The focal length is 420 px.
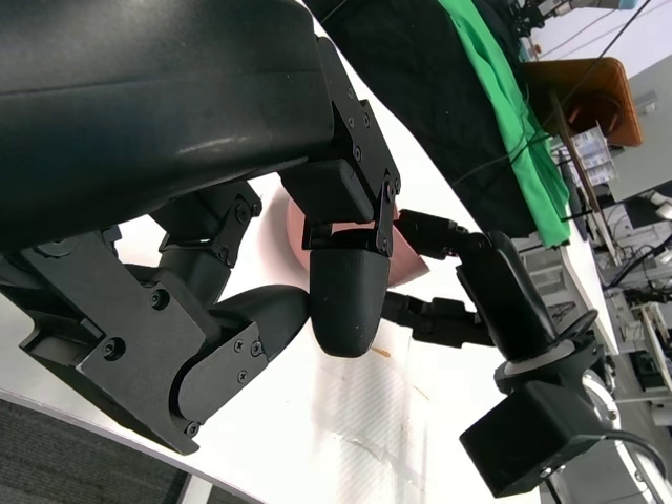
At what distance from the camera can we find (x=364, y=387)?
0.363 meters

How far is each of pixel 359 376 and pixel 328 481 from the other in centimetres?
9.0

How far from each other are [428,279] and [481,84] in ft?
1.619

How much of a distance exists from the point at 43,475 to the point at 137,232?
60.2 cm

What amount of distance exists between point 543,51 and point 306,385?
1.607 m

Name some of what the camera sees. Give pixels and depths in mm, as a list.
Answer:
- green cloth [495, 64]: 875 mm

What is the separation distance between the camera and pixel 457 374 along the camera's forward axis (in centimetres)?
51.3

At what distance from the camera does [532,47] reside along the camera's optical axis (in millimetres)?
1381

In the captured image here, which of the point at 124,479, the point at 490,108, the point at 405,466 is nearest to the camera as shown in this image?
the point at 405,466

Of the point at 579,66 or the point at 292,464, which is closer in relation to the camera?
the point at 292,464

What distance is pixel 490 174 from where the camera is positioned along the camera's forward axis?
3.146ft

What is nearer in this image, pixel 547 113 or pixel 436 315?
pixel 436 315

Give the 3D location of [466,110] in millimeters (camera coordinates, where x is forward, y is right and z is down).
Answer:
(854, 257, -291)

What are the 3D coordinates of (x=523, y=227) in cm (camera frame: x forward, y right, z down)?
(104.7, 45.9, -6.2)

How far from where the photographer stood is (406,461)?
0.378 metres

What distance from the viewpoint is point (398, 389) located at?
0.403 meters

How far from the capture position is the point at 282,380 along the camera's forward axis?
11.60 inches

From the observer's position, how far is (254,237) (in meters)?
0.316
